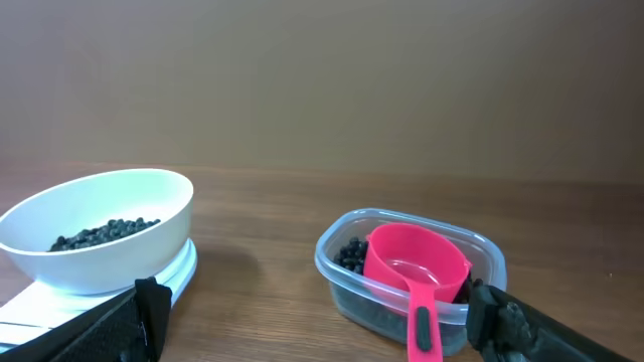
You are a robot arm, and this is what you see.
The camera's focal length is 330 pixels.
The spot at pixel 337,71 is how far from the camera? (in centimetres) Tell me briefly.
Looks like 55.8 centimeters.
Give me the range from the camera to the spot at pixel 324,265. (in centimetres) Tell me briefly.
About 28.6 centimeters.
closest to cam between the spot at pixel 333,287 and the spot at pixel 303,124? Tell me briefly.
The nearer one is the spot at pixel 333,287.
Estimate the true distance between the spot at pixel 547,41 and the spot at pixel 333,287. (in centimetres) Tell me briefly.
roughly 50.6 centimeters
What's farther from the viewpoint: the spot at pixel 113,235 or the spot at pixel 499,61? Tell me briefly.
The more distant is the spot at pixel 499,61.
